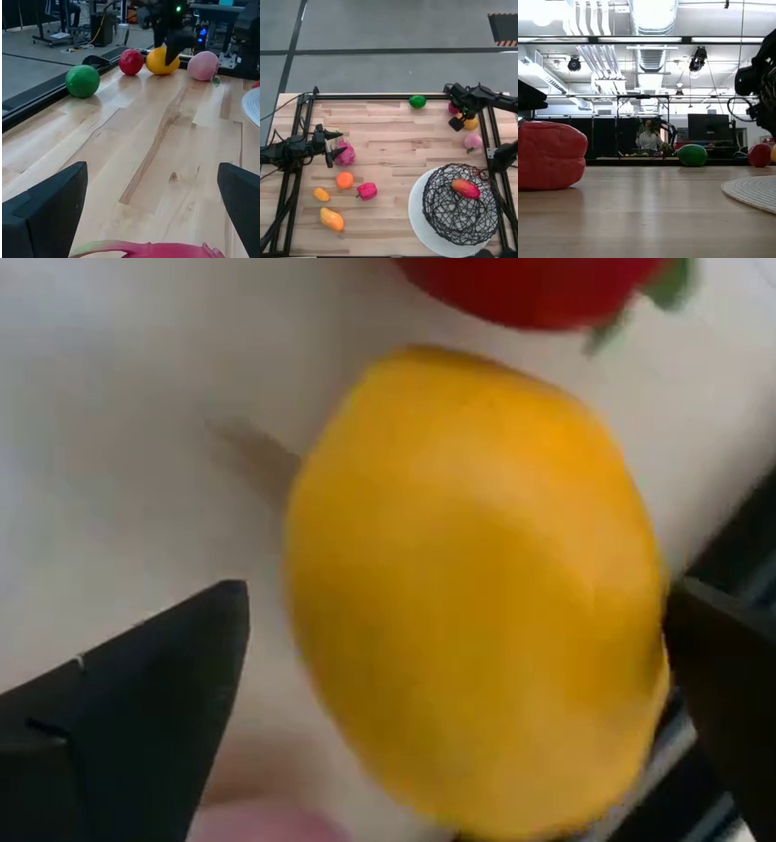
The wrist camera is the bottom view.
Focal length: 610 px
Which way is the yellow fruit @ column 469, row 666 from the hand, and how far along each of the hand's axes (inches)? Reply in plain English.
=> 0.0 inches left, 0.2 inches down and 0.3 inches back to reach the yellow fruit @ column 469, row 666.
